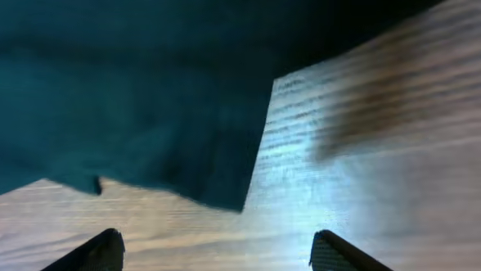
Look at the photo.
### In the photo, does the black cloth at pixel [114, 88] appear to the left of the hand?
Yes.

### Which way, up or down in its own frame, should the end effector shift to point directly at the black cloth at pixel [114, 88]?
up

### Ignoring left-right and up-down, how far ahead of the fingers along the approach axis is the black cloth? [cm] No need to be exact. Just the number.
4

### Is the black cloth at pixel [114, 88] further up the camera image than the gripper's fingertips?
Yes.

